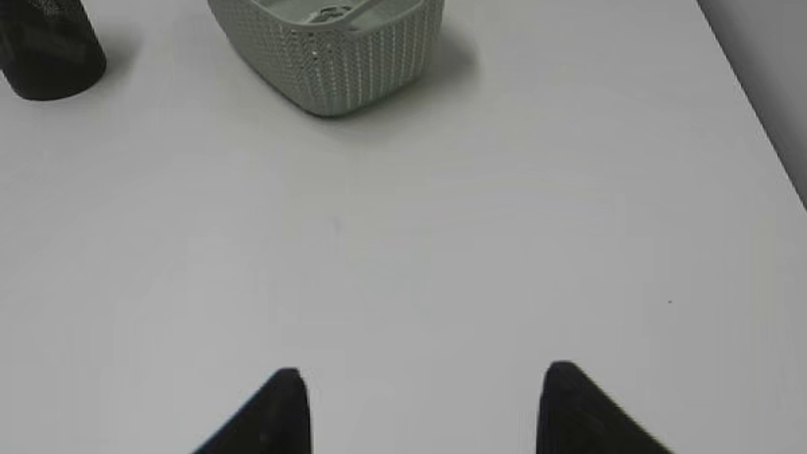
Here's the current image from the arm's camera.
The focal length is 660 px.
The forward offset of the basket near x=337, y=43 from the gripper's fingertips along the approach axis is 389 millimetres.
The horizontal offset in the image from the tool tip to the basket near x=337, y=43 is 55 millimetres left.
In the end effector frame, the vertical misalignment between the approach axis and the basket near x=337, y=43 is 31 millimetres up.
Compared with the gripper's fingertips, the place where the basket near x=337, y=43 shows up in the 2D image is higher.
